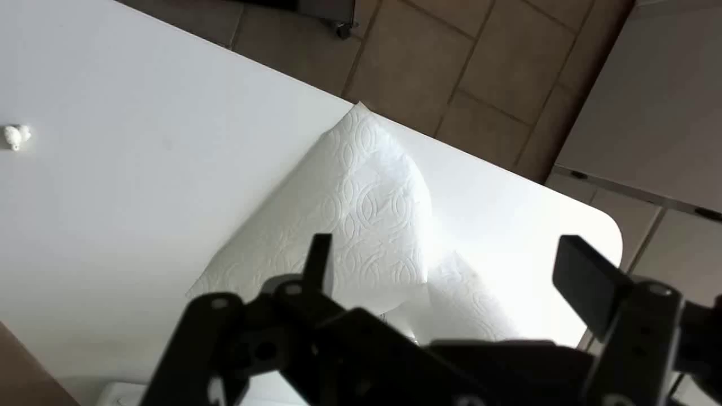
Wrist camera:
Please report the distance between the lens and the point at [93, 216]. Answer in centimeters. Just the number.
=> 39.8
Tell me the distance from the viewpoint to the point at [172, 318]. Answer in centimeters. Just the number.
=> 44.7
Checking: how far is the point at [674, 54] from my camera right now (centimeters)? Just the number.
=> 102.4
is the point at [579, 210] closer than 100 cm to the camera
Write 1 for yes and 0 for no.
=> 1
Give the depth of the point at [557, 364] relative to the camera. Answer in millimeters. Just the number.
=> 89
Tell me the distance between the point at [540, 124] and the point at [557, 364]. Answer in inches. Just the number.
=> 52.3
